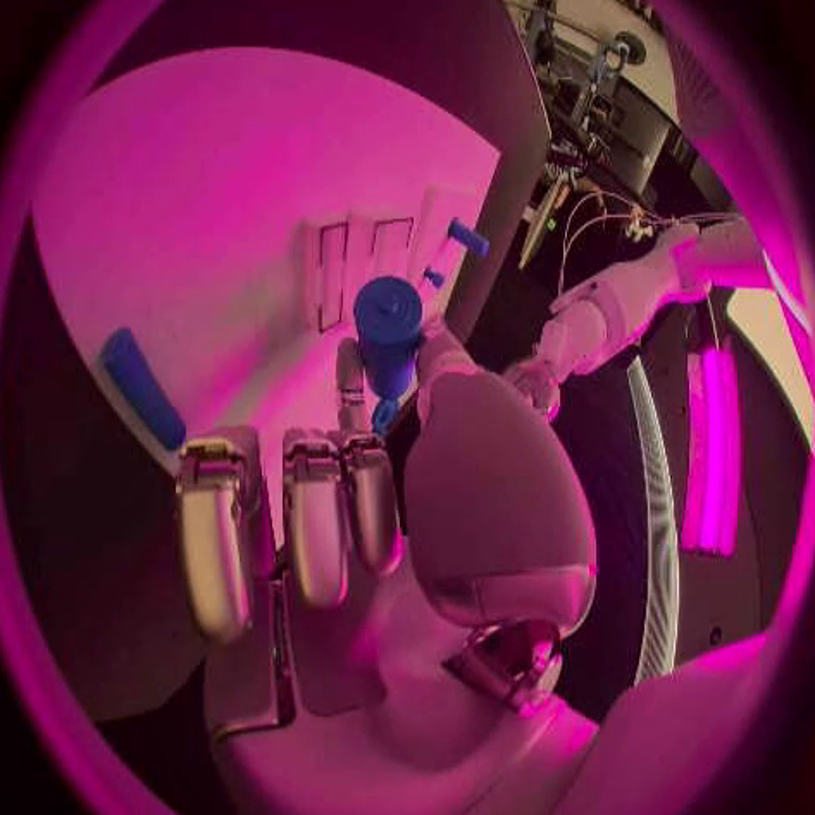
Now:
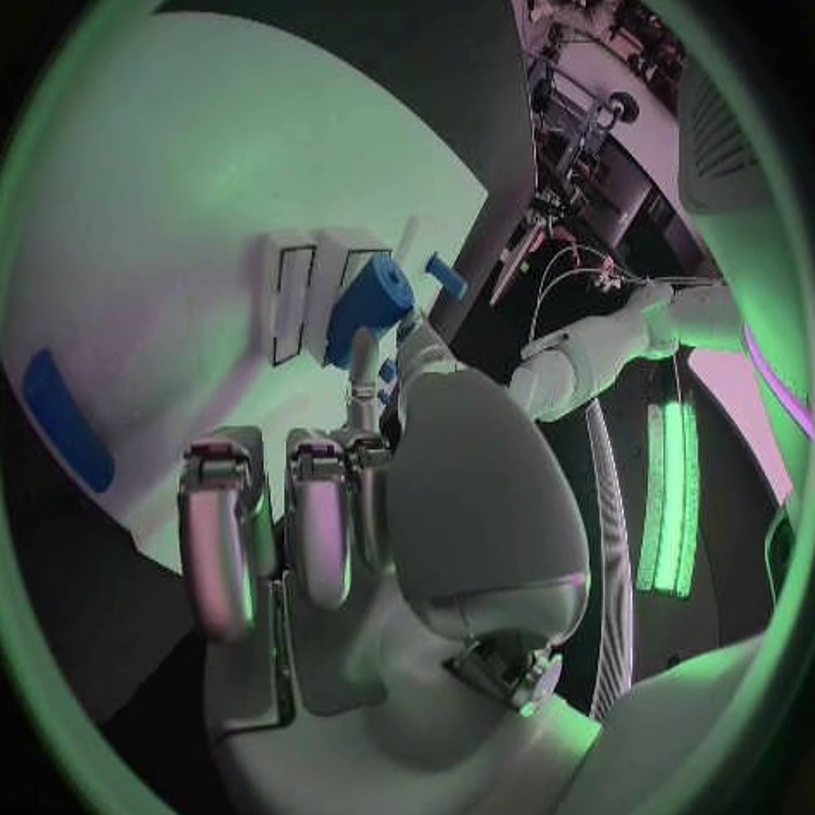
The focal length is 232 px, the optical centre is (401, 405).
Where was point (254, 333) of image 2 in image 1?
[301, 305]
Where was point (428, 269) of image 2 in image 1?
[450, 234]
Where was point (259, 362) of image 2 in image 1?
[307, 330]
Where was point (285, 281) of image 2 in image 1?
[325, 256]
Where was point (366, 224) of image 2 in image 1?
[388, 200]
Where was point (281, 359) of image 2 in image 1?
[326, 326]
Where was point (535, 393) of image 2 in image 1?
[565, 347]
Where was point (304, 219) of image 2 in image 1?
[336, 203]
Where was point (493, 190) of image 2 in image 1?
[506, 149]
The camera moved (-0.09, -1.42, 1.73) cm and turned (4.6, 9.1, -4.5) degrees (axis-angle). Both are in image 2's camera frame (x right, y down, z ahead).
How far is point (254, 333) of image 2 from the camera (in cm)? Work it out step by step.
Same point in image 1: (301, 305)
Lens distortion: too large to triangulate
Depth by eye ~ 10.4 cm
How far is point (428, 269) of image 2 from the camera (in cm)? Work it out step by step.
Same point in image 1: (450, 234)
Lens distortion: too large to triangulate
Depth by eye ~ 22.0 cm
